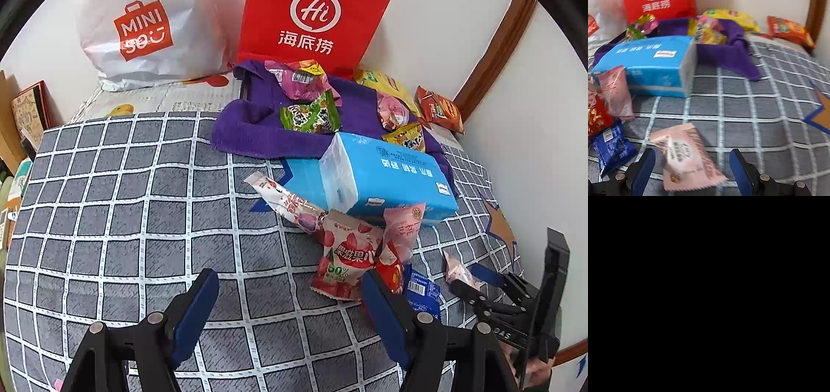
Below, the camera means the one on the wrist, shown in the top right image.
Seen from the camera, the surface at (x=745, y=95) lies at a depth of 0.182 metres.
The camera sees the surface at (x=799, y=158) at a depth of 0.117 metres.
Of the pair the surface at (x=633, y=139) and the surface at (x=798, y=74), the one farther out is the surface at (x=798, y=74).
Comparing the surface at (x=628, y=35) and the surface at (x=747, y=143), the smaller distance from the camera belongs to the surface at (x=747, y=143).
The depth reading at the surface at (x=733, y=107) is 0.169 metres.
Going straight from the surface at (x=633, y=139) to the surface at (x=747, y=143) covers 0.132 metres.
